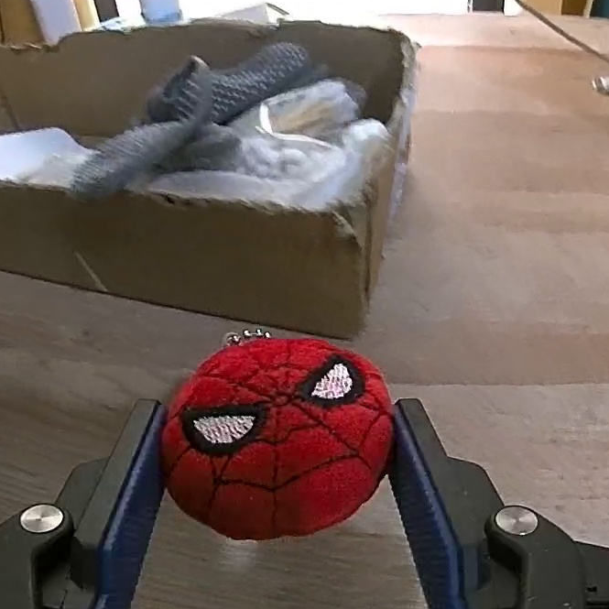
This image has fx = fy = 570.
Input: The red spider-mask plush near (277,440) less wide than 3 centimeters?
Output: No
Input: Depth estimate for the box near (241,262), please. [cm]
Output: ~18 centimeters
